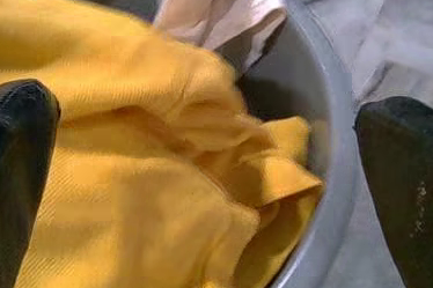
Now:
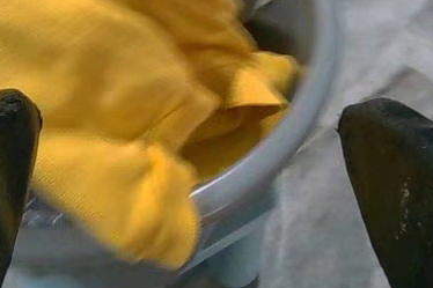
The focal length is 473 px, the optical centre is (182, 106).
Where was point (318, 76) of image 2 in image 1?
[341, 138]
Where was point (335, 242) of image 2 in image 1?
[367, 257]
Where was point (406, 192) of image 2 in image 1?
on the gripper
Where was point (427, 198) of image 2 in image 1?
on the gripper
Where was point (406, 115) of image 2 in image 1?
on the gripper
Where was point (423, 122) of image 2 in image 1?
on the gripper
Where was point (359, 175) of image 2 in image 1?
on the gripper
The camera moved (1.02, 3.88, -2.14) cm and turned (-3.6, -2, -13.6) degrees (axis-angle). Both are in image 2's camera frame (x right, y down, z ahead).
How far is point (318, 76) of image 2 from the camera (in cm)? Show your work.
Match in image 1: (341, 138)
Lens distortion: small
Corrected for the turn = (341, 138) rotated by (3.6, 2, 13.6) degrees = (350, 147)
Parallax in y = 147 - 76 = 71 px
Pixels from centre = 147 - 106 = 41 px
Depth = (focal length * move down - pixels from centre * move ahead) / parallax = (473 * 3.88 - 41 * (-2.14)) / 71 = (1835.24 - (-87.74)) / 71 = 1922.98 / 71 = 27.1 cm
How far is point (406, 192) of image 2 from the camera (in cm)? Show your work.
Match in image 1: it moves with the camera, so can't triangulate
Depth ≈ 7.7 cm
